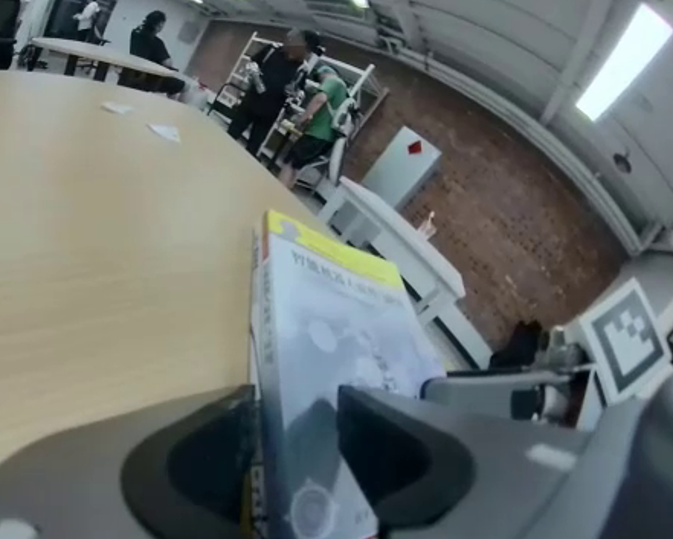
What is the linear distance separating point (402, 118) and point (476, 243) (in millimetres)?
1944

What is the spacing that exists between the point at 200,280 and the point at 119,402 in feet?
0.303

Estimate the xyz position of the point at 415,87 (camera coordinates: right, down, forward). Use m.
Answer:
(1.214, -2.532, 2.784)

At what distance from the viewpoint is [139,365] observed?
0.077m

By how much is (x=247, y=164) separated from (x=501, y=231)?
3123mm

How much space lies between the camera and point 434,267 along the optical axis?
3.207 feet

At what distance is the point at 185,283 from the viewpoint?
12.8 cm

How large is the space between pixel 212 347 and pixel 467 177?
10.957 ft

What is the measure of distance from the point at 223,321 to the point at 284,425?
0.072 meters

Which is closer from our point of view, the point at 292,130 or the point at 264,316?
the point at 264,316

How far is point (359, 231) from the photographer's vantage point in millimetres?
2795

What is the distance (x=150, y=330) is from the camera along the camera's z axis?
9.2cm

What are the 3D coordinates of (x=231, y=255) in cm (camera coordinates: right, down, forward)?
(-8.7, -1.2, 17.8)

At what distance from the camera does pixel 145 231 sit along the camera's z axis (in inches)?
5.16

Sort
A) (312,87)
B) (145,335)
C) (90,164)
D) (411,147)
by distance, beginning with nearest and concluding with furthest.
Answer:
(145,335)
(90,164)
(411,147)
(312,87)

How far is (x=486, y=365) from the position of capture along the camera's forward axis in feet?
8.896

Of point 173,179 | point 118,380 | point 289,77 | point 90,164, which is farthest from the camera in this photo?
point 289,77

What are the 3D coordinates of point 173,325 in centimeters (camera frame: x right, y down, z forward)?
(-8.8, 3.1, 10.4)

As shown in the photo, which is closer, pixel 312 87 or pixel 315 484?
pixel 315 484

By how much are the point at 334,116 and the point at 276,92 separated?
0.523m

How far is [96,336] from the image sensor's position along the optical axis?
6.9cm

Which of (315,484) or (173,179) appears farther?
(173,179)

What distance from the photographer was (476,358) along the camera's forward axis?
2766mm
